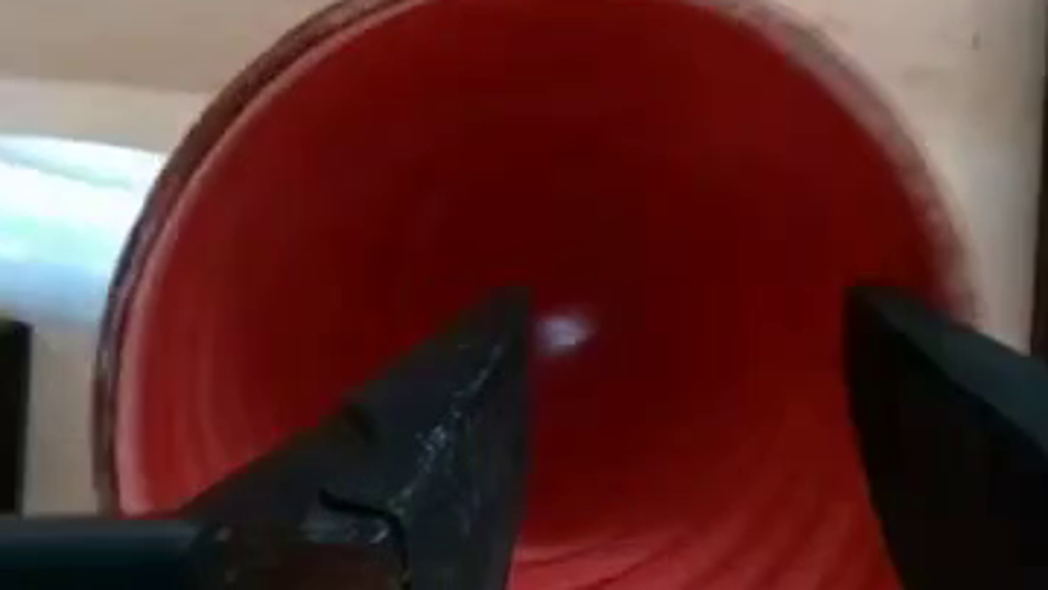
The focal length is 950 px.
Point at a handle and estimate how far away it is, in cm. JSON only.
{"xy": [30, 200], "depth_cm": 17.6}
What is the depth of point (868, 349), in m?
0.100
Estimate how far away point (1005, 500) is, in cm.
7.3
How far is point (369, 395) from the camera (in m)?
0.075
